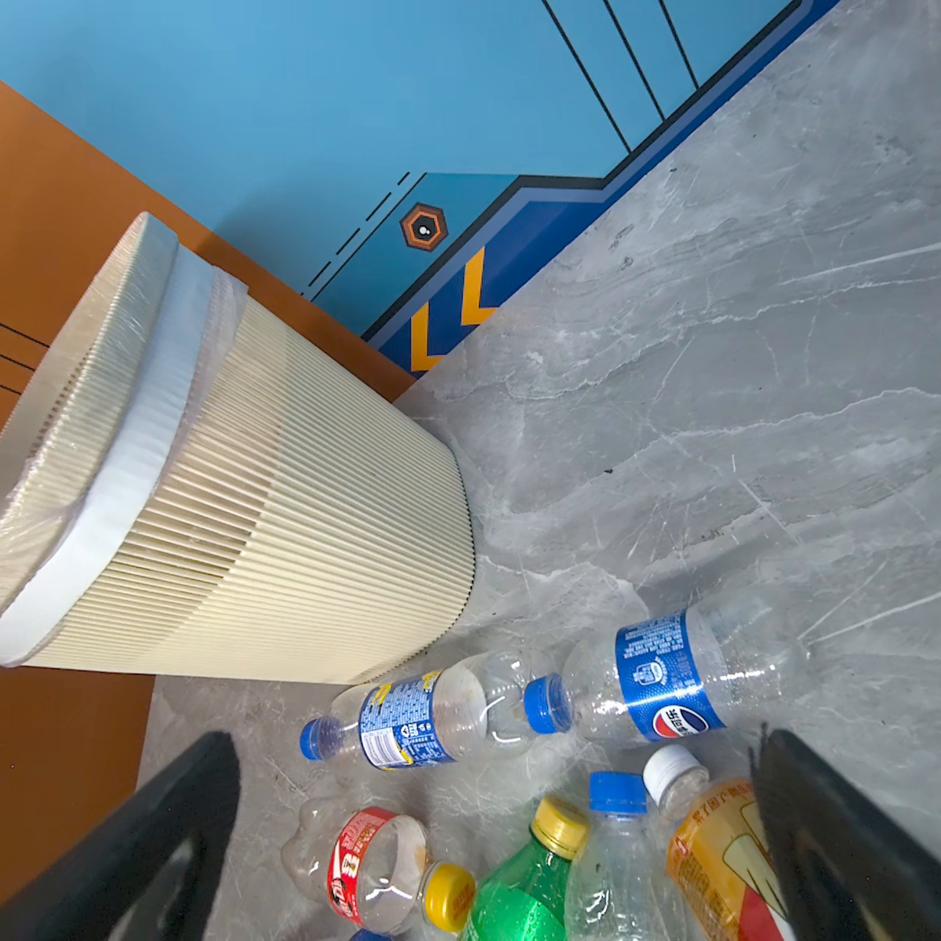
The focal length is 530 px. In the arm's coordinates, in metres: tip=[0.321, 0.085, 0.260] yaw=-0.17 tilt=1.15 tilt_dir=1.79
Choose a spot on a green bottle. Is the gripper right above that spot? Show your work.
Green bottle: pixel (520, 903)
Going straight down, the gripper lands at: (815, 779)
Gap right in the image ≈ -0.144 m
Gap up in the image ≈ -0.051 m
Image right, in the arm's axes = (cos(yaw), sin(yaw)) = (cos(-0.17), sin(-0.17)) = (0.986, -0.169)
Image up, in the arm's axes = (-sin(yaw), cos(yaw)) = (0.169, 0.986)
Move = gap right × image right + gap up × image up = -0.144 × (0.986, -0.169) + (-0.051) × (0.169, 0.986) = (-0.151, -0.026) m
New position = tip + move = (0.321, 0.085) + (-0.151, -0.026) = (0.170, 0.059) m
Distance to move = √((-0.151)² + (-0.026)²) = 0.153 m
Lined up (within 0.02 m)? 0.153 ≥ 0.02, so no
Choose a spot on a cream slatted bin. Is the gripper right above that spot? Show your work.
Cream slatted bin: pixel (216, 517)
Going straight down, the gripper lands at: (815, 779)
Gap right in the image ≈ -0.213 m
Gap up in the image ≈ 0.118 m
Image right, in the arm's axes = (cos(yaw), sin(yaw)) = (cos(-0.17), sin(-0.17)) = (0.986, -0.169)
Image up, in the arm's axes = (-sin(yaw), cos(yaw)) = (0.169, 0.986)
Move = gap right × image right + gap up × image up = -0.213 × (0.986, -0.169) + 0.118 × (0.169, 0.986) = (-0.190, 0.152) m
New position = tip + move = (0.321, 0.085) + (-0.190, 0.152) = (0.131, 0.237) m
Distance to move = √((-0.190)² + 0.152²) = 0.243 m
Lined up (within 0.02 m)? 0.243 ≥ 0.02, so no
